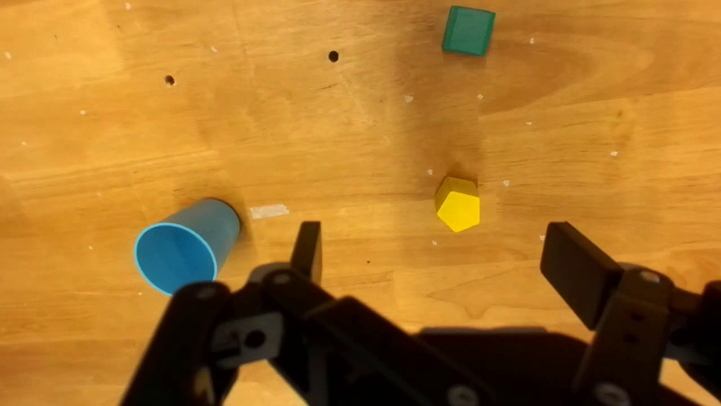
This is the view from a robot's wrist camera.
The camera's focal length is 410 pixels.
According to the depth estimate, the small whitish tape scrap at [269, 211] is 431 mm from the camera.
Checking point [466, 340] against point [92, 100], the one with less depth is point [466, 340].
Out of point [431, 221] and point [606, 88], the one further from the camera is point [431, 221].
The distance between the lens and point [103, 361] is 545 mm.
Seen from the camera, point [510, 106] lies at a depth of 365 mm.
